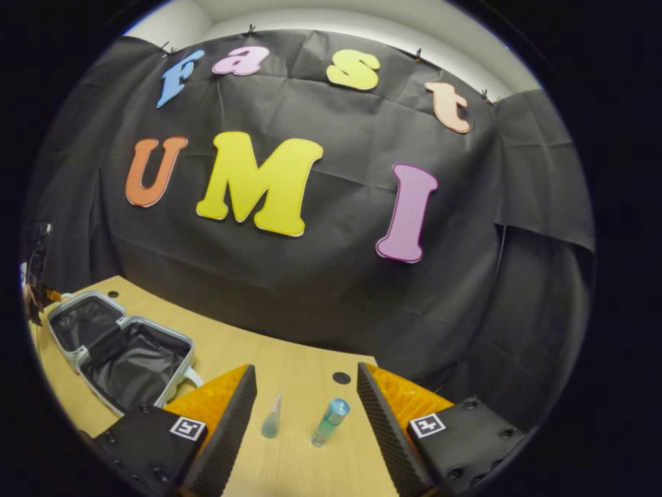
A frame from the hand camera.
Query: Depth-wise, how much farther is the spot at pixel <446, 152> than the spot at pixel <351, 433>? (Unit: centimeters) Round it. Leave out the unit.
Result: 40
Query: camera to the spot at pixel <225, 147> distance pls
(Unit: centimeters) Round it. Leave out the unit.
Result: 77
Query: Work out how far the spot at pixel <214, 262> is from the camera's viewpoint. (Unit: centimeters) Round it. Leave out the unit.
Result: 80
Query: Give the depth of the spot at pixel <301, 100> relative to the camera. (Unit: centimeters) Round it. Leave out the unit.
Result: 78
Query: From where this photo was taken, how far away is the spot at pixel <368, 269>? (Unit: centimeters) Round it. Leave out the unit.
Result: 82
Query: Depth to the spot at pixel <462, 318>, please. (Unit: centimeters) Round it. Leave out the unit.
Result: 89
